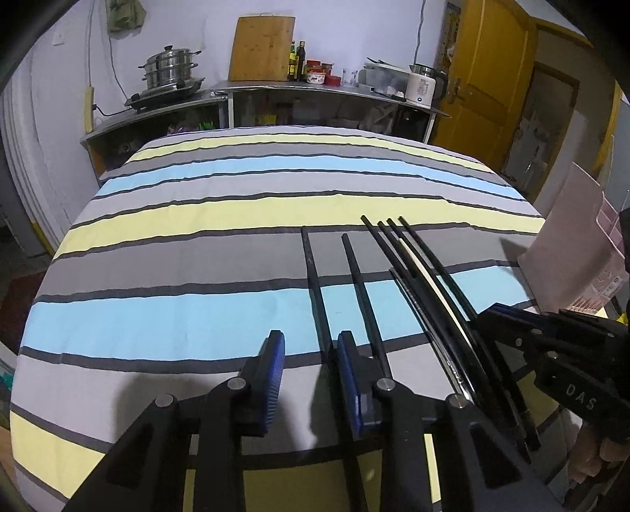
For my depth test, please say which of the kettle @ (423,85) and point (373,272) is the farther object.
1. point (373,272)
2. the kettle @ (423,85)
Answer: 2. the kettle @ (423,85)
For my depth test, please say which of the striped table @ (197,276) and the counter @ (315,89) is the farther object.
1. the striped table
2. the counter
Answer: 2. the counter
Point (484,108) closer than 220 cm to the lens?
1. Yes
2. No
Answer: 1. Yes
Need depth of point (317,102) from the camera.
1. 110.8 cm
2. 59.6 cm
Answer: 1. 110.8 cm
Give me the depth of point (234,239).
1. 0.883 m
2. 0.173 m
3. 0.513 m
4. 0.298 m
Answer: 2. 0.173 m
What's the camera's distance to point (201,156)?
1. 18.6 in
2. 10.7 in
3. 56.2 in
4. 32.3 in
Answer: 2. 10.7 in
